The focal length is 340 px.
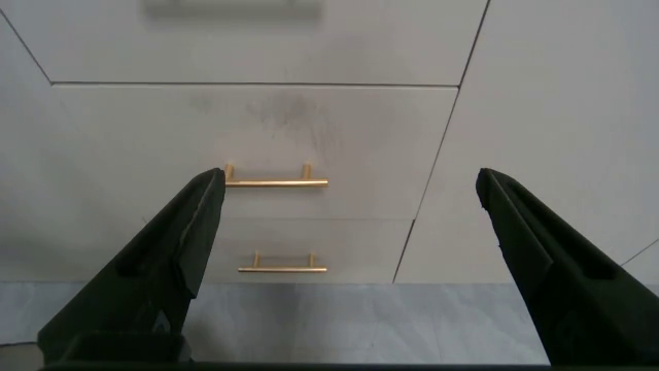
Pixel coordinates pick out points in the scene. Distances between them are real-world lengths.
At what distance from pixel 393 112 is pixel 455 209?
0.230m

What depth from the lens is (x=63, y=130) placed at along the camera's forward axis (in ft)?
1.209

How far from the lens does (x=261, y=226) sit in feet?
1.749

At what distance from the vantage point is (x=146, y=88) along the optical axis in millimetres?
329

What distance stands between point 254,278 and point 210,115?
488 millimetres

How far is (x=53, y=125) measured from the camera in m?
0.363

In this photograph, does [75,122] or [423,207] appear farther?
[423,207]

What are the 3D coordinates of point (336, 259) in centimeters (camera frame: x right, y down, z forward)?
(1.6, 14.1, 63.1)

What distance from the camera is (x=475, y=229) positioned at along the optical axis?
56.5cm

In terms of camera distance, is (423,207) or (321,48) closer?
(321,48)

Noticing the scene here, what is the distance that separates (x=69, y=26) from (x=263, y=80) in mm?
166

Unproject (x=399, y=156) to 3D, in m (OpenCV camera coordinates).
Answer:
(0.089, -0.035, 0.418)

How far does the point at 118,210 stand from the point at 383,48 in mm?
437

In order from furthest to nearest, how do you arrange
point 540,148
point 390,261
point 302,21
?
point 390,261 > point 540,148 > point 302,21

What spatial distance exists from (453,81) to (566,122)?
156 mm

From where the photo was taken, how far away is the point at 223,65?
1.031ft

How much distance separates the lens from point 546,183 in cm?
46.9

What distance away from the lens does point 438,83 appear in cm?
33.8

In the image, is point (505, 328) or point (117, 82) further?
point (505, 328)

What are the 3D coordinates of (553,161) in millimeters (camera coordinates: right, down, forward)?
(294, -30, 432)

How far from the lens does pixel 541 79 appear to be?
1.105 ft

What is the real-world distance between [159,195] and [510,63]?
456 millimetres

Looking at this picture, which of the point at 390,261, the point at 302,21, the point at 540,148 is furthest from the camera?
the point at 390,261
